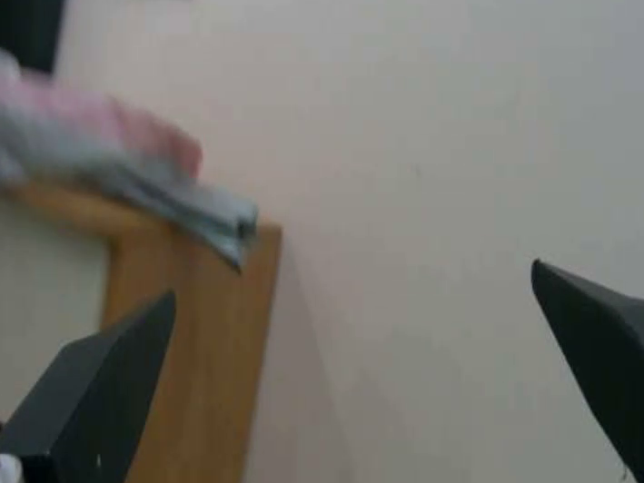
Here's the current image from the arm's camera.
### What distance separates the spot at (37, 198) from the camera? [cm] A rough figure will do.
35 cm.

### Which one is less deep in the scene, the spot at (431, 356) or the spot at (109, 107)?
The spot at (109, 107).

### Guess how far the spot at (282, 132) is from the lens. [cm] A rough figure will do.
66 cm.

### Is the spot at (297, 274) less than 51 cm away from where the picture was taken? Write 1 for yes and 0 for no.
0

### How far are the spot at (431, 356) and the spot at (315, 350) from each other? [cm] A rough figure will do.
16 cm.

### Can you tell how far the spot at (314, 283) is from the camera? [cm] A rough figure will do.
64 cm.

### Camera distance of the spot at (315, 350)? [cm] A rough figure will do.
64 cm.

